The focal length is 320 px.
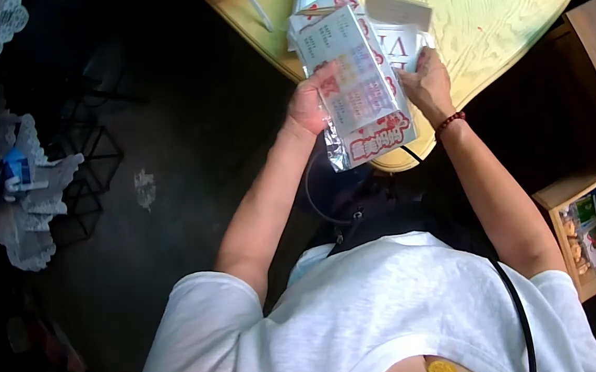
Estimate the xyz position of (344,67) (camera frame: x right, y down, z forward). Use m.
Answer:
(0.062, -0.163, 0.421)

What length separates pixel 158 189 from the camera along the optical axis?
5.398 ft

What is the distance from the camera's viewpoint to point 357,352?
0.647ft

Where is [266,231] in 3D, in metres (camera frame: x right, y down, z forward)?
(-0.041, 0.058, 0.412)

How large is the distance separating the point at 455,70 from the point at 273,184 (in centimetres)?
38.0

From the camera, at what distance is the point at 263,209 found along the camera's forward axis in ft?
1.35

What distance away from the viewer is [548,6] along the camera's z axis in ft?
1.38

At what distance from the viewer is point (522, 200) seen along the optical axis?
11.48 inches

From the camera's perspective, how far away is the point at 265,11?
22.74 inches

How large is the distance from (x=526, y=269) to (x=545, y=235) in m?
0.04

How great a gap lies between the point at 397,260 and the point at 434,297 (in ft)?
0.15

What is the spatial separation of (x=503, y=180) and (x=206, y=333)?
335 millimetres

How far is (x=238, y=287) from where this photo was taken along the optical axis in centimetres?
31.2

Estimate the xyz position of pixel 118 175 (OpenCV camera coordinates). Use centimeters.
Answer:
(-109.5, -3.6, 172.6)

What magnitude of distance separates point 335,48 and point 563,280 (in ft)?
1.35

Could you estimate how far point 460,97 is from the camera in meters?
0.51

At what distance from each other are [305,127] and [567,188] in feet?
1.76

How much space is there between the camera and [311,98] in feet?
1.47
